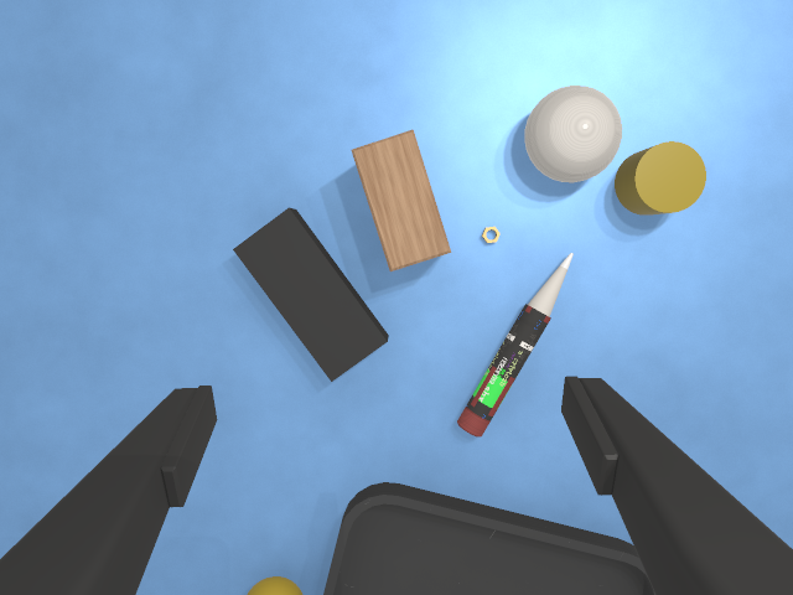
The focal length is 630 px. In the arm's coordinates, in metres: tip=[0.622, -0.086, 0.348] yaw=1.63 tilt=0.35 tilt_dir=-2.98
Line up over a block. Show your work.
Block: pixel (402, 200)
Going straight down, the gripper lands at: (403, 284)
Error right in the picture ≈ 0.000 m
Error up in the picture ≈ 0.049 m
Picture right, in the arm's axes = (cos(yaw), sin(yaw)) = (cos(1.63), sin(1.63)) = (-0.059, 0.998)
Picture up, in the arm's axes = (-sin(yaw), cos(yaw)) = (-0.998, -0.059)
Move = error right × picture right + error up × picture up = 0.000 × (-0.059, 0.998) + 0.049 × (-0.998, -0.059) = (-0.049, -0.003) m
New position = tip + move = (0.622, -0.086) + (-0.049, -0.003) = (0.573, -0.089) m
Length of the move = √((-0.049)² + (-0.003)²) = 0.049 m
Lined up before moving (within 0.02 m)? 0.049 ≥ 0.02, so no
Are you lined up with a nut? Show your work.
Nut: pixel (496, 232)
Going straight down, the gripper lands at: (403, 284)
Error right in the picture ≈ 0.057 m
Error up in the picture ≈ 0.032 m
Picture right, in the arm's axes = (cos(yaw), sin(yaw)) = (cos(1.63), sin(1.63)) = (-0.059, 0.998)
Picture up, in the arm's axes = (-sin(yaw), cos(yaw)) = (-0.998, -0.059)
Move = error right × picture right + error up × picture up = 0.057 × (-0.059, 0.998) + 0.032 × (-0.998, -0.059) = (-0.035, 0.055) m
New position = tip + move = (0.622, -0.086) + (-0.035, 0.055) = (0.587, -0.031) m
Length of the move = √((-0.035)² + 0.055²) = 0.065 m
Lined up (within 0.02 m)? 0.065 ≥ 0.02, so no
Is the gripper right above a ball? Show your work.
Ball: pixel (573, 134)
Going straight down, the gripper lands at: (403, 284)
Error right in the picture ≈ 0.092 m
Error up in the picture ≈ 0.082 m
Picture right, in the arm's axes = (cos(yaw), sin(yaw)) = (cos(1.63), sin(1.63)) = (-0.059, 0.998)
Picture up, in the arm's axes = (-sin(yaw), cos(yaw)) = (-0.998, -0.059)
Move = error right × picture right + error up × picture up = 0.092 × (-0.059, 0.998) + 0.082 × (-0.998, -0.059) = (-0.087, 0.087) m
New position = tip + move = (0.622, -0.086) + (-0.087, 0.087) = (0.535, 0.001) m
Length of the move = √((-0.087)² + 0.087²) = 0.123 m
Lined up (within 0.02 m)? 0.123 ≥ 0.02, so no
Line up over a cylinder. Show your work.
Cylinder: pixel (661, 179)
Going straight down, the gripper lands at: (403, 284)
Error right in the picture ≈ 0.145 m
Error up in the picture ≈ 0.059 m
Picture right, in the arm's axes = (cos(yaw), sin(yaw)) = (cos(1.63), sin(1.63)) = (-0.059, 0.998)
Picture up, in the arm's axes = (-sin(yaw), cos(yaw)) = (-0.998, -0.059)
Move = error right × picture right + error up × picture up = 0.145 × (-0.059, 0.998) + 0.059 × (-0.998, -0.059) = (-0.067, 0.141) m
New position = tip + move = (0.622, -0.086) + (-0.067, 0.141) = (0.555, 0.055) m
Length of the move = √((-0.067)² + 0.141²) = 0.156 m
Lined up before moving (within 0.02 m)? 0.156 ≥ 0.02, so no
